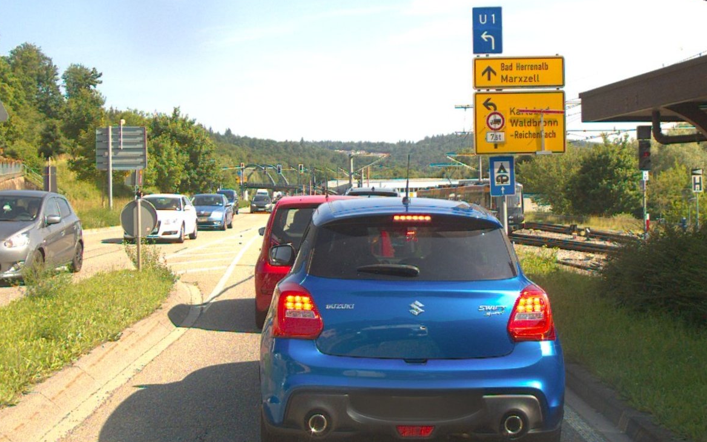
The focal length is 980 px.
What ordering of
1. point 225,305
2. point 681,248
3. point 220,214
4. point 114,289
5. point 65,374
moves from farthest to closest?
point 220,214
point 225,305
point 114,289
point 681,248
point 65,374

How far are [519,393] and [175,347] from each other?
16.9 ft

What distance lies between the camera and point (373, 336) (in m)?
5.24

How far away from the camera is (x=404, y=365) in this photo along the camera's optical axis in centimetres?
520

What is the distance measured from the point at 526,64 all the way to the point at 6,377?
14217 mm

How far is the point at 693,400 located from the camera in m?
6.52

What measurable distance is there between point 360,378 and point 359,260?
151 cm

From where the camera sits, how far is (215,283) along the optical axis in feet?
53.9

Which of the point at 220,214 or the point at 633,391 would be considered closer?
the point at 633,391

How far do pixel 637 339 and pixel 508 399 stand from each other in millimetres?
3949

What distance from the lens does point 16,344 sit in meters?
8.29

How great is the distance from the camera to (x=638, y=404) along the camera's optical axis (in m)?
6.67

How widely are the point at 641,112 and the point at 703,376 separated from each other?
7.84m

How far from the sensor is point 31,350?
26.6 ft

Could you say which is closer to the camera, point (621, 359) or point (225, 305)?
point (621, 359)

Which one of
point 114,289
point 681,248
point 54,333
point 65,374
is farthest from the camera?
point 114,289

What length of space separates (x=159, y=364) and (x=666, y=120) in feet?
30.7

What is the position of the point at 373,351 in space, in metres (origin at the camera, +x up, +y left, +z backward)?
(-0.67, -0.11, -5.25)

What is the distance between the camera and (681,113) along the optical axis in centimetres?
1304

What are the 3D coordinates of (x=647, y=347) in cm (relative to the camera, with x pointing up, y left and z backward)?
(-103, -253, -850)

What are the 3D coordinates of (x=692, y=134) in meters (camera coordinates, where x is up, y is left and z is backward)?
(1.15, -4.73, -13.74)

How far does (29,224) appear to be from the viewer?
53.0 feet

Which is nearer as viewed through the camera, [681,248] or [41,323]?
[41,323]
